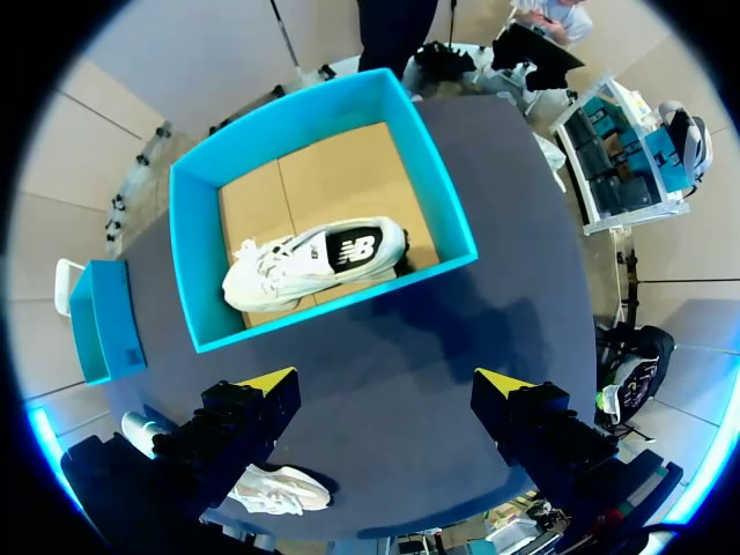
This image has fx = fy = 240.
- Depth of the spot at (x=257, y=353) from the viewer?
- 38.3 cm
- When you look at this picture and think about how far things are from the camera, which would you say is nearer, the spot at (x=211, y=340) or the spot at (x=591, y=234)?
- the spot at (x=211, y=340)
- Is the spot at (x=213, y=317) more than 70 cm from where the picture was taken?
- nope
